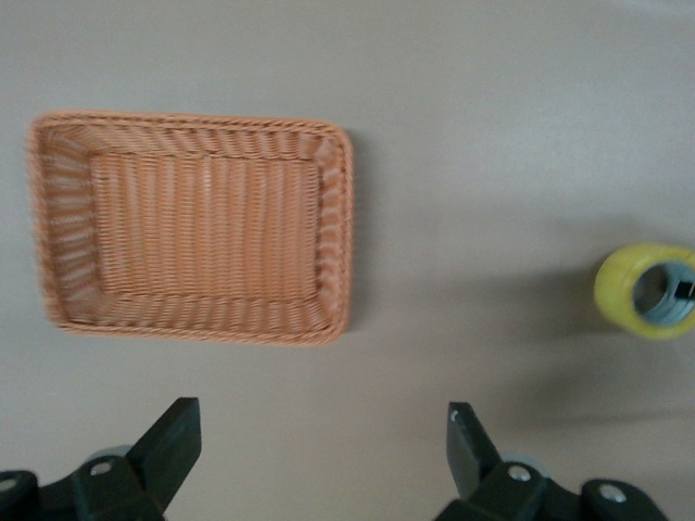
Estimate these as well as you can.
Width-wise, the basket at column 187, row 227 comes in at 0.25 metres.
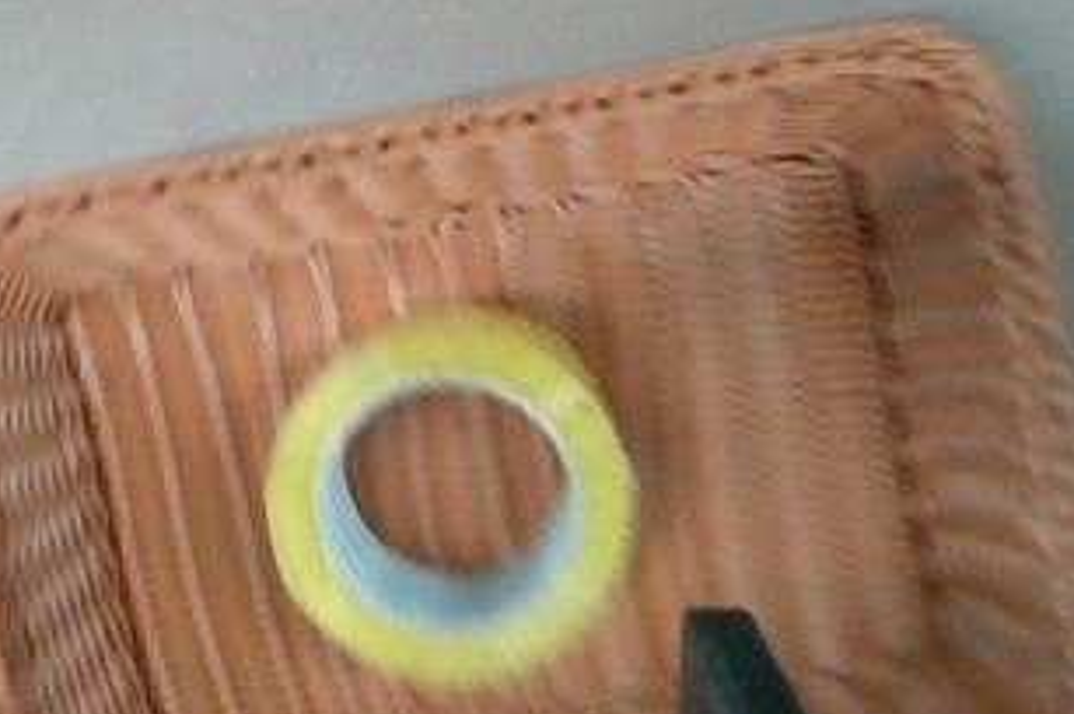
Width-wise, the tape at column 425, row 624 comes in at 0.11 metres.
